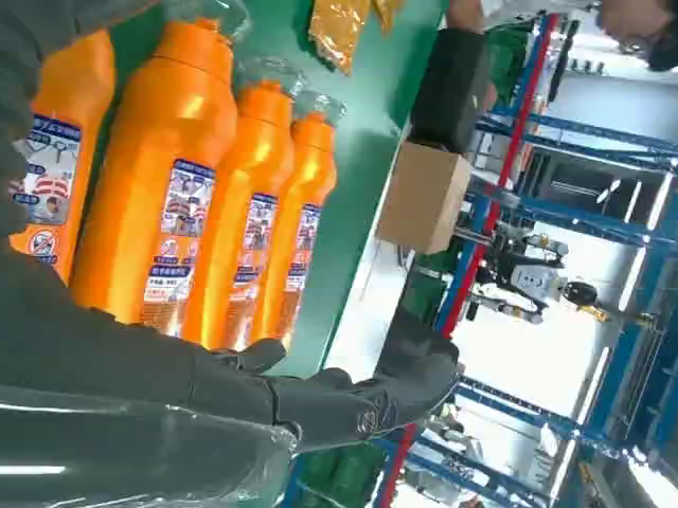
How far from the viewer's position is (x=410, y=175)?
3.043ft

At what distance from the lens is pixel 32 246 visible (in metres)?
0.226

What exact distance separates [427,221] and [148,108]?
0.709 m

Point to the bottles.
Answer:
[165,212]

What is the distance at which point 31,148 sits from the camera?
0.700 ft

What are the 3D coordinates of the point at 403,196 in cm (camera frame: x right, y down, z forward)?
(13.0, -11.7, 93.4)

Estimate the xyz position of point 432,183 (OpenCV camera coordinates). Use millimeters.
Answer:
(188, -141, 921)

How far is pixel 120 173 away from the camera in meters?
0.288

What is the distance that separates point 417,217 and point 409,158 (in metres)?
0.121

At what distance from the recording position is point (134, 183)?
0.289 metres

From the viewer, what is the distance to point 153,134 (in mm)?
289

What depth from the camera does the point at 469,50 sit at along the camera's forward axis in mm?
873

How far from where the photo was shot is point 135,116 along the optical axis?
287mm
